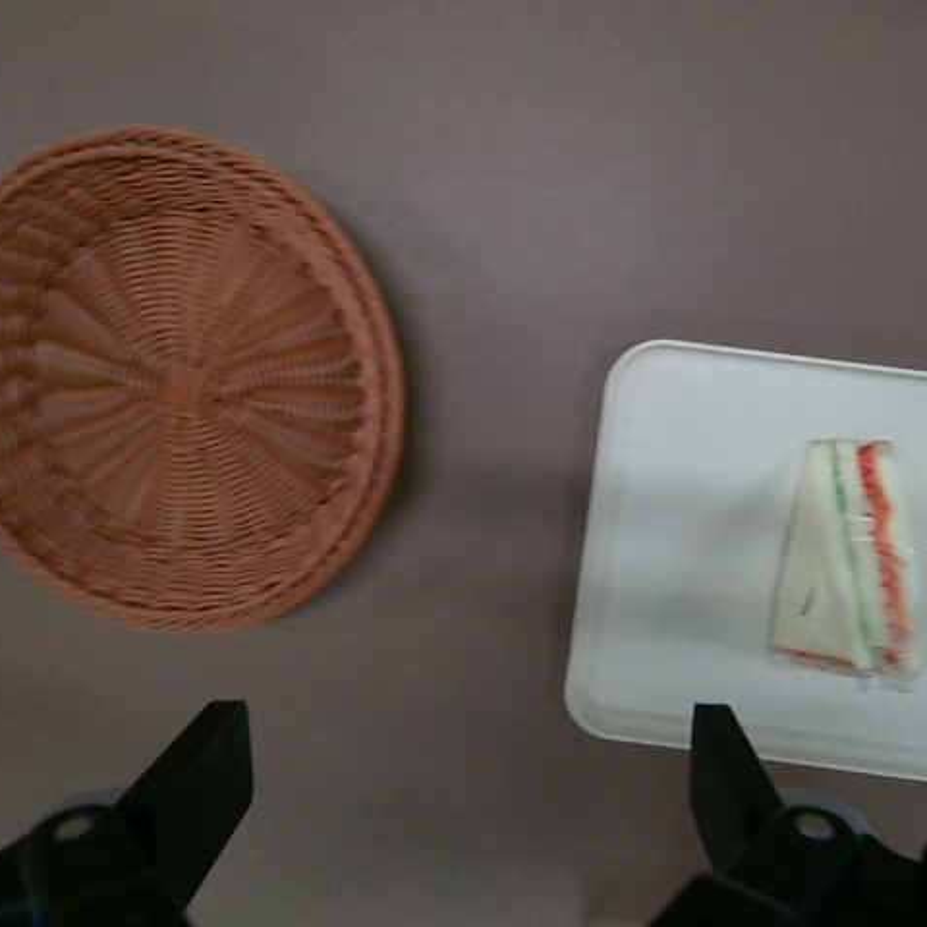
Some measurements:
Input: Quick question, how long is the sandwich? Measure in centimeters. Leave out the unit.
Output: 14.9
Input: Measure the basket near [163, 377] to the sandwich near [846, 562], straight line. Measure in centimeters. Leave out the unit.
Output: 44.6
